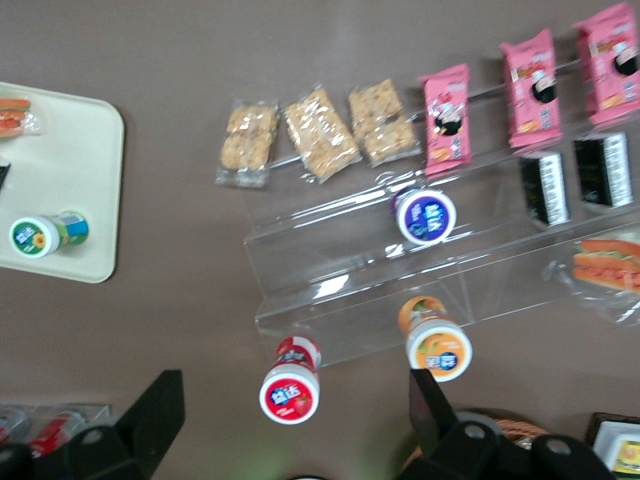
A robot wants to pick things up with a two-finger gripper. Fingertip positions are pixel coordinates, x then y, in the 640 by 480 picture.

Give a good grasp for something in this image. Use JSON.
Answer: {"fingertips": [[291, 153], [349, 118]]}

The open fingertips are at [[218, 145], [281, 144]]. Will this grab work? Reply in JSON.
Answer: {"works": true}

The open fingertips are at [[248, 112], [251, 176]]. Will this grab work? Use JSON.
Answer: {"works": false, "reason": "too_narrow"}

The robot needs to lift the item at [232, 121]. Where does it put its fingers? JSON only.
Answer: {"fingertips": [[219, 138], [280, 148]]}

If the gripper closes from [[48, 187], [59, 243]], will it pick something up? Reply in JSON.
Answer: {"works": false, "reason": "finger_hits_object"}

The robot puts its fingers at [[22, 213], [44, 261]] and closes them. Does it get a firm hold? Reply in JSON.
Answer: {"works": true}

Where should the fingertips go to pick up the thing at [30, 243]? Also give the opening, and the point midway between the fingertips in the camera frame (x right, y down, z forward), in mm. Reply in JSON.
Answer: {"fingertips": [[36, 207], [56, 260]], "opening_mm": 74, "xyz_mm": [-377, -9, 518]}

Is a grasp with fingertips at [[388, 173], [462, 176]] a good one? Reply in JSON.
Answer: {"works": false, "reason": "slips"}

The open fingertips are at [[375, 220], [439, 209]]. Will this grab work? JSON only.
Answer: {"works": false, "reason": "finger_hits_object"}

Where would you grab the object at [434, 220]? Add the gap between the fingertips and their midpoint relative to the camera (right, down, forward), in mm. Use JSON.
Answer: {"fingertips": [[399, 242], [442, 182]], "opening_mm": 76, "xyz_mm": [101, -29, 405]}

